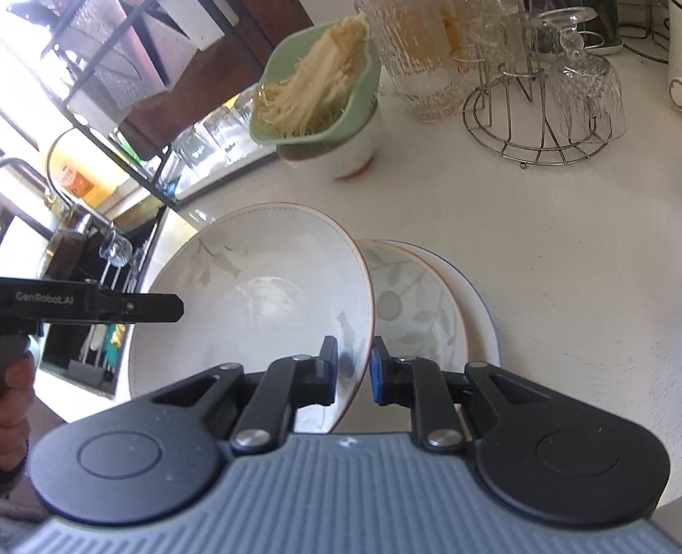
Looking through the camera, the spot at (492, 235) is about 23.8 cm away.
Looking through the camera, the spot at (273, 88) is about 29.5 cm away.
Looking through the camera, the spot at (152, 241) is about 52.9 cm away.
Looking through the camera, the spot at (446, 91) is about 30.0 cm away.
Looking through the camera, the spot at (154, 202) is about 60.9 cm away.
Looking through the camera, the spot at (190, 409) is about 6.4 cm away.
